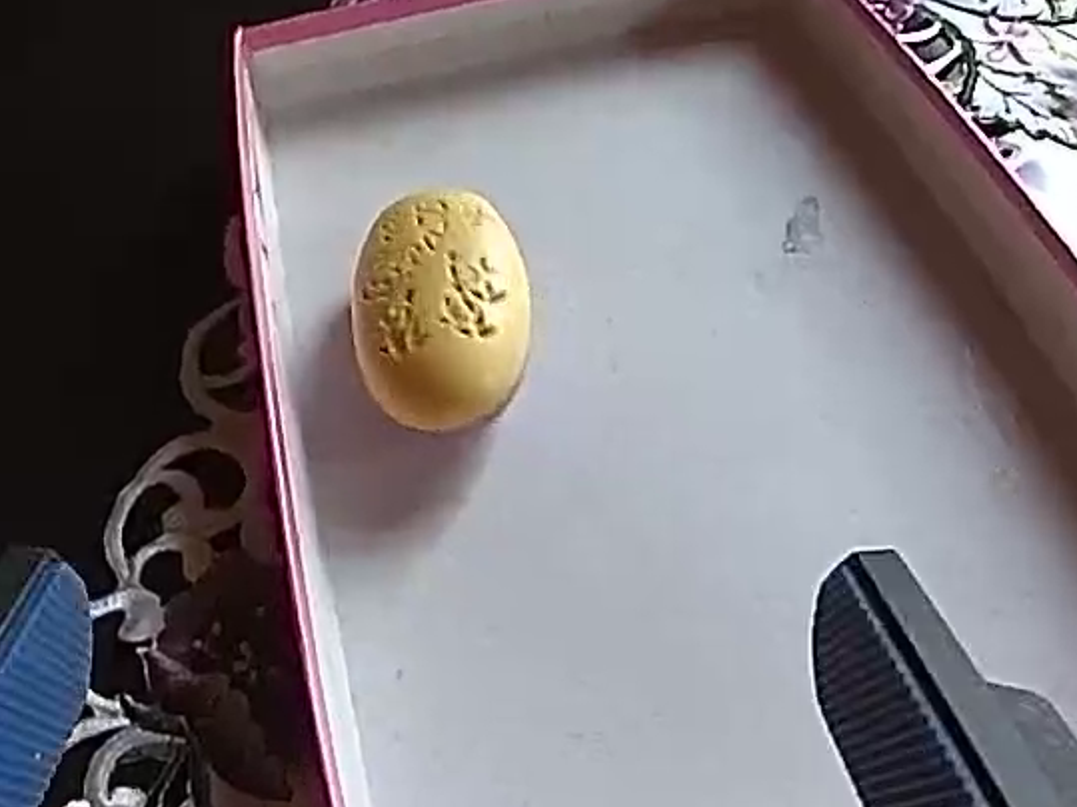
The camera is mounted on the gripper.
Question: Does a leftward nudge carry the pink-rimmed shallow box tray at (814,336) away from the centre or toward the centre of the image?
Answer: Toward the centre

Question: Panning which way, left or right, would be sensible if you want the pink-rimmed shallow box tray at (814,336) centred in the shot?
Answer: Right

